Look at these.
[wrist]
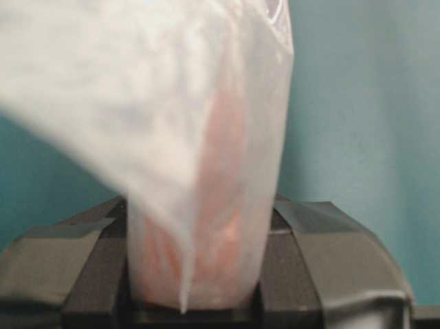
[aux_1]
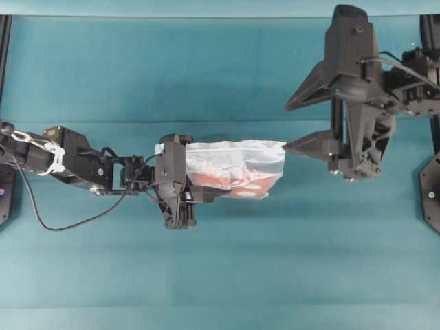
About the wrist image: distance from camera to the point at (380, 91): 0.163 m
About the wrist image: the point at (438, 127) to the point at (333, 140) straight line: 0.038 m
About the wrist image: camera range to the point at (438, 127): 0.156 m
